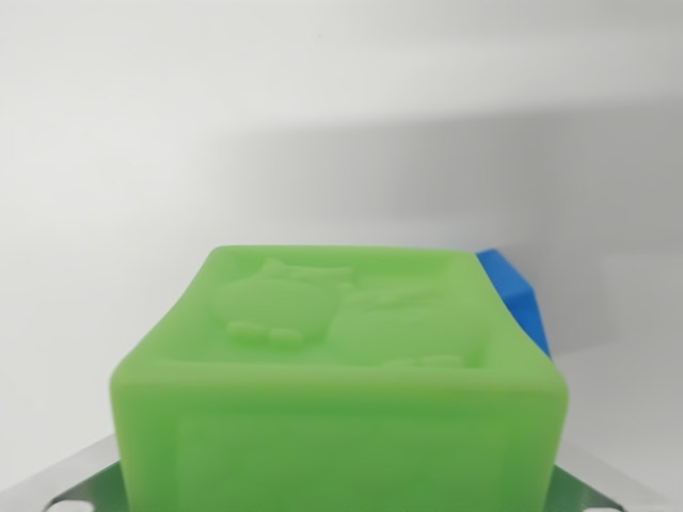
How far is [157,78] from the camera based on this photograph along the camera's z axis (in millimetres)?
223

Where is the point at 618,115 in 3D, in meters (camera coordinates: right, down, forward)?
(0.111, -0.059, 0.224)

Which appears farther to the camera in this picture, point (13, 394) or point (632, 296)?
point (13, 394)

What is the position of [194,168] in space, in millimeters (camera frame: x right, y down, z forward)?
(-67, -39, 234)

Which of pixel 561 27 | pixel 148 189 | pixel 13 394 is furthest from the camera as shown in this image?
pixel 13 394

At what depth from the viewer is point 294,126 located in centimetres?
22.8

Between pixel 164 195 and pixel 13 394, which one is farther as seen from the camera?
pixel 13 394

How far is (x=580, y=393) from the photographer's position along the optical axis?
0.262m

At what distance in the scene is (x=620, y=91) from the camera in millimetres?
222

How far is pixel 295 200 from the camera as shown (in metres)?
0.237

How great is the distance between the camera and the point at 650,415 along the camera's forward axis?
0.868ft

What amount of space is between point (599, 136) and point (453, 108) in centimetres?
6.2

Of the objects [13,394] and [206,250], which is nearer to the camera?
[206,250]

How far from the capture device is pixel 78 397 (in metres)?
0.267

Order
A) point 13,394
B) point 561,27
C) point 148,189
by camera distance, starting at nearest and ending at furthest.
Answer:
point 561,27
point 148,189
point 13,394

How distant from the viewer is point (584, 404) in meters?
0.263

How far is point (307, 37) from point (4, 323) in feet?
0.630

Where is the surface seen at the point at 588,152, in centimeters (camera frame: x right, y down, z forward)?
(10.0, -4.5, 22.9)

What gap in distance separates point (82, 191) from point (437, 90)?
158 millimetres

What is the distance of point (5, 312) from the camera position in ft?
0.835

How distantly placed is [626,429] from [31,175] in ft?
0.985

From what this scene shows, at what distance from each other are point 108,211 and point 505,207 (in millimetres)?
174

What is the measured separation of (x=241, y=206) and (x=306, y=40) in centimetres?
7.5
